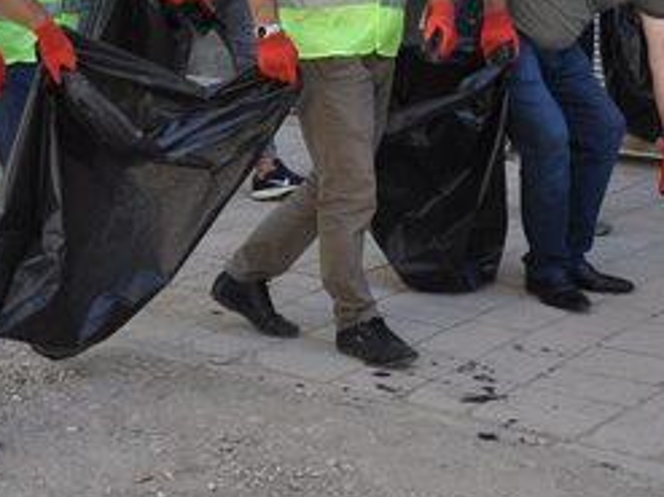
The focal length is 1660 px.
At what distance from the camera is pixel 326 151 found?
4.69m

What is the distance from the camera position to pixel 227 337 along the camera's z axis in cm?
506

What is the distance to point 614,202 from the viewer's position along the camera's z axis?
22.9ft

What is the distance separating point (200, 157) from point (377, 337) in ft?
2.51

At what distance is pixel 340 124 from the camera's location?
4644 millimetres

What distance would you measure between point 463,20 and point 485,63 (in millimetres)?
249

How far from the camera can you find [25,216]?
432cm

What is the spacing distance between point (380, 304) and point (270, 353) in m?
0.61

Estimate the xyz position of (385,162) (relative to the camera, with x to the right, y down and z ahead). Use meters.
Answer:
(0.17, -0.28, 5.35)

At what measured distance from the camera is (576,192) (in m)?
5.57

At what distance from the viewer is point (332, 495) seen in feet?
12.8

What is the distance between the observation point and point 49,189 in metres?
4.33

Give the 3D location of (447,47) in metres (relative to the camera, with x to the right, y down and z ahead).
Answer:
(0.34, -0.60, 4.95)

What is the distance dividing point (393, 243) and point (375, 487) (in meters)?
1.59

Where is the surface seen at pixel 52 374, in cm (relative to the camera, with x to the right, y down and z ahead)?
(-79, 36, 467)

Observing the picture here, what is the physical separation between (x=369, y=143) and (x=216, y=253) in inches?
58.4

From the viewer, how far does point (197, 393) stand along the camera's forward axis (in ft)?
14.9

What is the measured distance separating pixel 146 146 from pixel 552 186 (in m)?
1.54

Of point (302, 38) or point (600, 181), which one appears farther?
point (600, 181)
